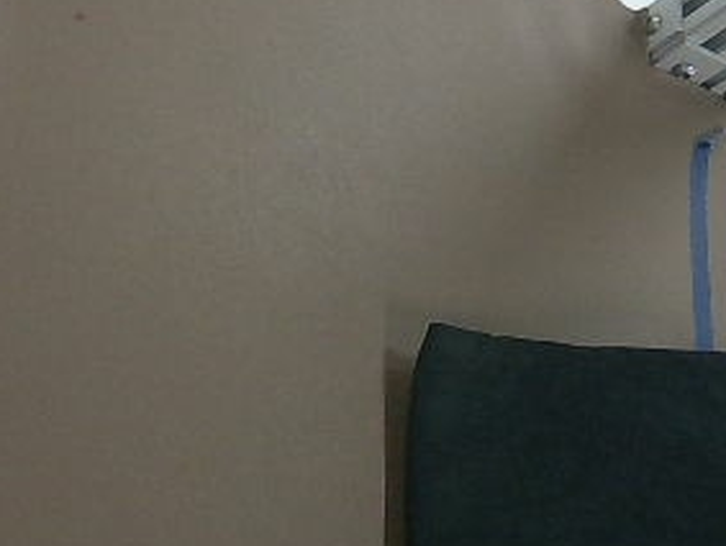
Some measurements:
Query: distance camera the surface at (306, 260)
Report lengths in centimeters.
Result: Roughly 40.9 centimeters
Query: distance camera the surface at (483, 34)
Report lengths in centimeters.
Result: Roughly 49.0 centimeters
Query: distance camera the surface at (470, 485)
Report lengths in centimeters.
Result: Roughly 40.9 centimeters
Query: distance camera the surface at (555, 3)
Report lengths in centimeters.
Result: Roughly 51.8 centimeters
